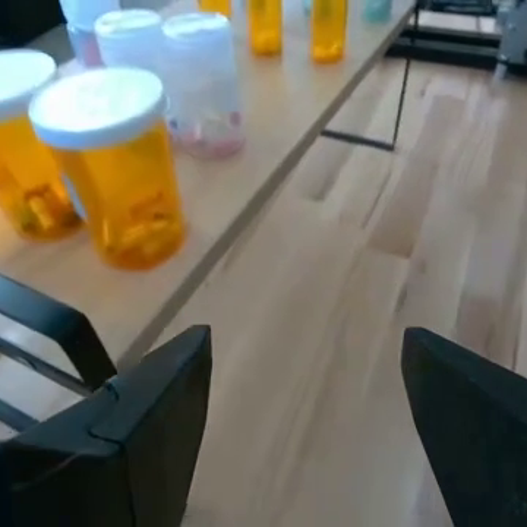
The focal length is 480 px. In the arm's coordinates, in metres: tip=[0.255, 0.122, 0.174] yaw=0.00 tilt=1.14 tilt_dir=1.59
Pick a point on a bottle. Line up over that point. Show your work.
Bottle: pixel (325, 34)
Spot straight below the gripper: below the picture
Gap right in the picture ≈ 0.024 m
Gap up in the picture ≈ 0.264 m
Picture right, in the arm's axes = (cos(yaw), sin(yaw)) = (cos(0.00), sin(0.00)) = (1.000, 0.000)
Picture up, in the arm's axes = (-sin(yaw), cos(yaw)) = (0.000, 1.000)
Move = gap right × picture right + gap up × picture up = 0.024 × (1.000, 0.000) + 0.264 × (0.000, 1.000) = (0.024, 0.264) m
Goal = tip + move = (0.255, 0.122) + (0.024, 0.264) = (0.279, 0.386) m
Distance to move = √(0.024² + 0.264²) = 0.265 m
Lined up already (within 0.02 m)? 0.265 ≥ 0.02, so no
